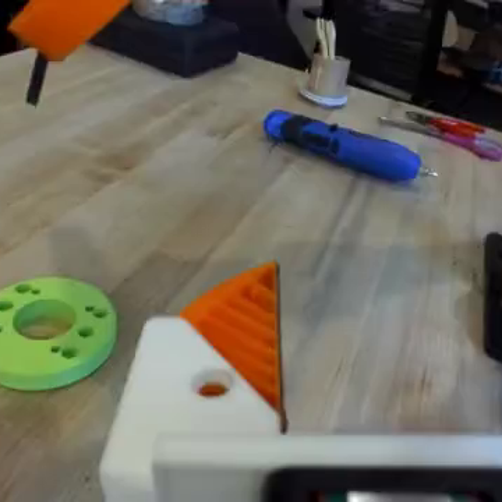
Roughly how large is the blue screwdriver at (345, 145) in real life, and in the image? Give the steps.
Physical span: about 20.8 cm
Edges: (265, 119), (421, 171)
Span in the image = sqrt((421 - 265)^2 + (171 - 119)^2) = 164 px
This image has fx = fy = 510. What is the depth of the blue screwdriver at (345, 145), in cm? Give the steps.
Distance from the camera = focal length * physical span / span in the image = 510 * 20.8 / 164 = 64.7 cm
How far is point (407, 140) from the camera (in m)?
0.77
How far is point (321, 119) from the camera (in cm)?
77.1
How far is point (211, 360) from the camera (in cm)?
12.1
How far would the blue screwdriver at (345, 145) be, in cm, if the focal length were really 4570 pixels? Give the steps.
Distance from the camera = focal length * physical span / span in the image = 4570 * 20.8 / 164 = 579.6 cm
